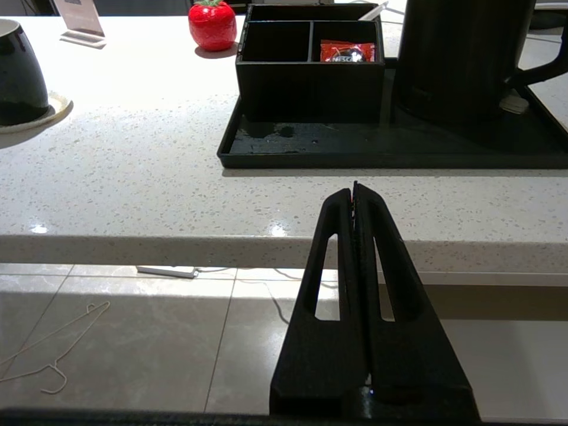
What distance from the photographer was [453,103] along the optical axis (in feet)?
1.27

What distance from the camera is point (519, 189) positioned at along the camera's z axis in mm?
318

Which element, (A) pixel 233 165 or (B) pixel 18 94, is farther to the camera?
(B) pixel 18 94

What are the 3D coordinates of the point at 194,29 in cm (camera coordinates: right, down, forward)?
(-13.3, -27.6, 58.6)

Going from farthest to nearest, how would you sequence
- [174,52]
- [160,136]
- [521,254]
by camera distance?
[174,52], [160,136], [521,254]

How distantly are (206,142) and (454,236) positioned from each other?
0.869 feet

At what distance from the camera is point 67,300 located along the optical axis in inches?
51.25

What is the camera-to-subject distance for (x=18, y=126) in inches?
18.29

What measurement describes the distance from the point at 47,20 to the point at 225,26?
1.307 feet

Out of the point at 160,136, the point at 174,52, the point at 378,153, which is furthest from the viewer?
the point at 174,52

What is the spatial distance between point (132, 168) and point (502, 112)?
39.4 centimetres

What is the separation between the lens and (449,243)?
28.4 centimetres

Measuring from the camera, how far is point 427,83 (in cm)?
39.2

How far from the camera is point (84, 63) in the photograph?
595mm

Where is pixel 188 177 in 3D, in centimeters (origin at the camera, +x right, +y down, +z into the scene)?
(-8.9, -3.4, 36.9)

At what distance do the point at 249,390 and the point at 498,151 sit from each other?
94.1cm

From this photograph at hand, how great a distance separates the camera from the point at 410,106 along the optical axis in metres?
0.42

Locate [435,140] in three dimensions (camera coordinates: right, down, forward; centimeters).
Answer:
(15.7, -7.5, 38.0)

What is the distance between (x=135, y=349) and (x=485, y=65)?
117.3 centimetres

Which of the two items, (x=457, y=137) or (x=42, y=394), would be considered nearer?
(x=457, y=137)

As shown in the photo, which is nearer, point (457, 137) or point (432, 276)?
point (432, 276)

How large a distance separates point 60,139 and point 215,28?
0.28 m

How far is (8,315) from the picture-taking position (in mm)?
1290
